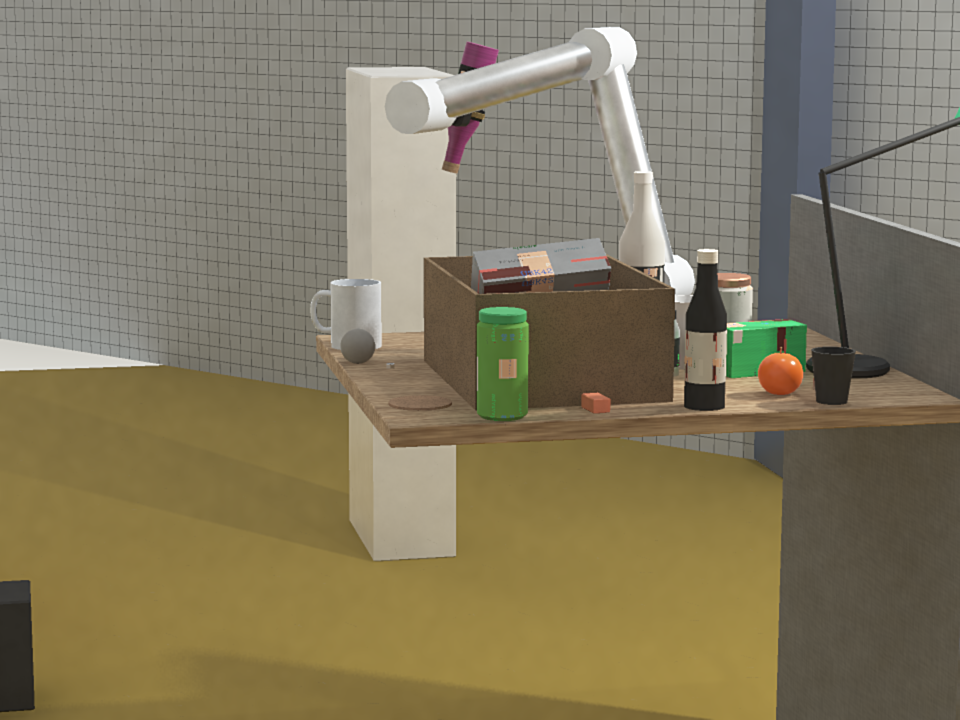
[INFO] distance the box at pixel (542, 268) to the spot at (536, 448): 3.2 m
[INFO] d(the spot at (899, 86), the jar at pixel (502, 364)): 3.1 m
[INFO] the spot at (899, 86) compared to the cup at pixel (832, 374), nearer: the cup at pixel (832, 374)
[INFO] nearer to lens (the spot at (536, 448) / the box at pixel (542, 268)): the box at pixel (542, 268)
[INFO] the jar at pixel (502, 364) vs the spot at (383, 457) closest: the jar at pixel (502, 364)
